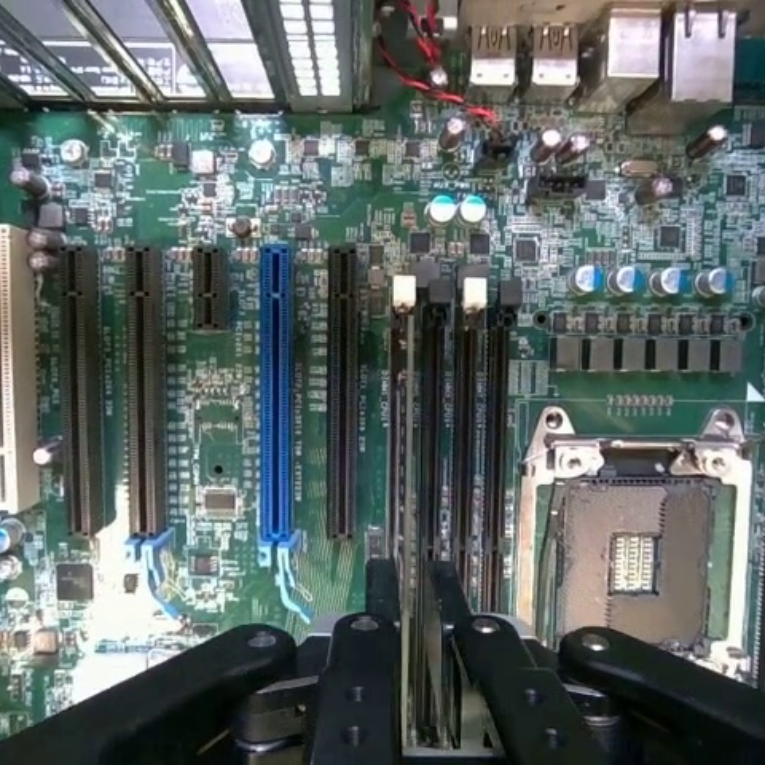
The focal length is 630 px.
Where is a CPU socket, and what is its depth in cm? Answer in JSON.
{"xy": [630, 558], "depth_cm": 20.4}
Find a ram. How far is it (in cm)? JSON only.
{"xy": [407, 478], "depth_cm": 19.5}
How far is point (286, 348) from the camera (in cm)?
19.2
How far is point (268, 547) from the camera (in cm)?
19.0
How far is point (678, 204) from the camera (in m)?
0.20
